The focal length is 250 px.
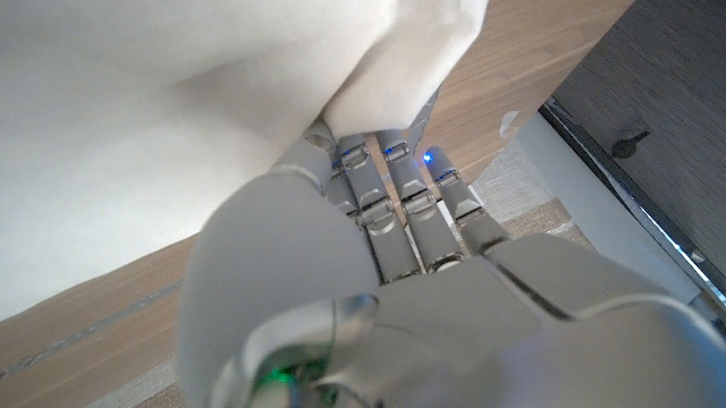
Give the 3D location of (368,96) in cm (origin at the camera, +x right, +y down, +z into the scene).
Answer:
(0.5, -5.0, 12.2)

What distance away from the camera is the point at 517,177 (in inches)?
22.22

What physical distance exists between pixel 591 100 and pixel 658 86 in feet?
0.845

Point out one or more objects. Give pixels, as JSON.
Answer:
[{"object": "cloth", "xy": [170, 91]}]

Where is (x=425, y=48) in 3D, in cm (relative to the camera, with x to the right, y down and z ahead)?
(3.1, -6.7, 11.3)

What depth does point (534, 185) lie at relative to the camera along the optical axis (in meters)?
0.565

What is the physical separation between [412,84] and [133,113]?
0.113m

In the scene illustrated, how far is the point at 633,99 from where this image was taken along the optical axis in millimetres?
1178

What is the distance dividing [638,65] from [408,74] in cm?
165.2

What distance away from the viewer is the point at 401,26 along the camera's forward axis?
0.110 meters

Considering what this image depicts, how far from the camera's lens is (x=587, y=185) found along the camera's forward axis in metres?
1.331

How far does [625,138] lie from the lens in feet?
4.162

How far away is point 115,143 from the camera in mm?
97

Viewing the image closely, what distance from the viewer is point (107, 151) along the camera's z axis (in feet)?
0.323
